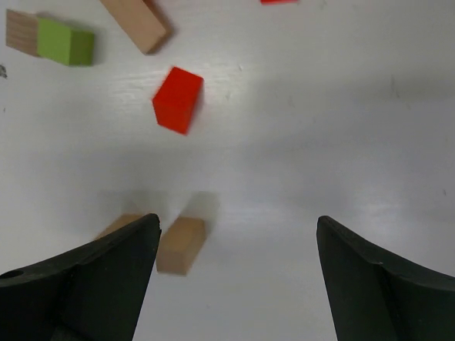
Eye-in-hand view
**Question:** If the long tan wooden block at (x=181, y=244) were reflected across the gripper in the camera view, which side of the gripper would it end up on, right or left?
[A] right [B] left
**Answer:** A

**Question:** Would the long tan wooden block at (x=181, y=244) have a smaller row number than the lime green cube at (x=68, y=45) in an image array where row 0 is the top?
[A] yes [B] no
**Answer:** B

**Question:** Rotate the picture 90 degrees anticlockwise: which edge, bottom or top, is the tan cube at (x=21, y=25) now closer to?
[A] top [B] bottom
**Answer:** B

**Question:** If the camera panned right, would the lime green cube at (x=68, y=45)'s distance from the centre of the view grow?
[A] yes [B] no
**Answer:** A

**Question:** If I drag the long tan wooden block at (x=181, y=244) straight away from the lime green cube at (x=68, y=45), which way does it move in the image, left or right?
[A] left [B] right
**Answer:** B

